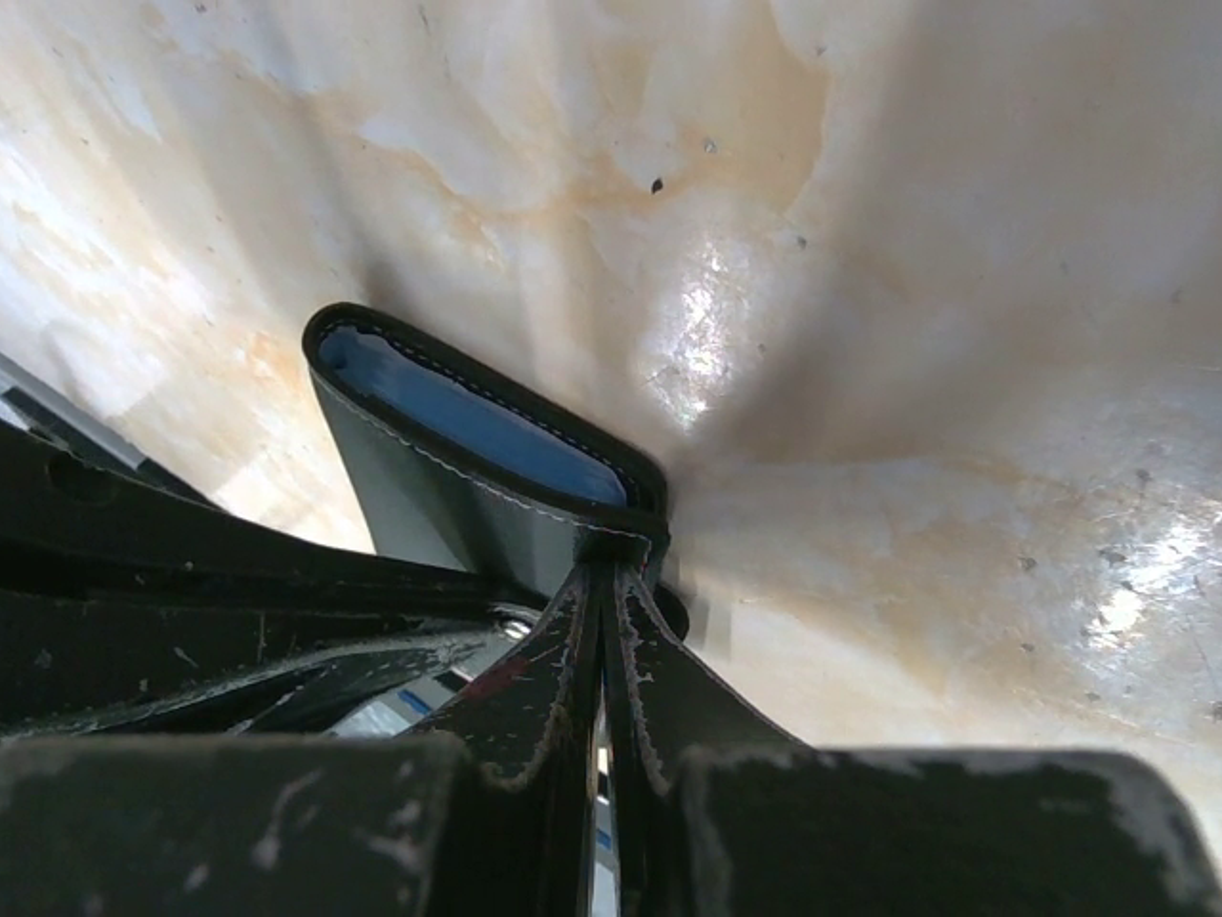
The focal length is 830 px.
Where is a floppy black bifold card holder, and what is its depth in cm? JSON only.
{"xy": [505, 491], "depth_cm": 13.9}
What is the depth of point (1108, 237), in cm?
6.7
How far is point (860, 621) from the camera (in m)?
0.132
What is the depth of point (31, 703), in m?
0.094
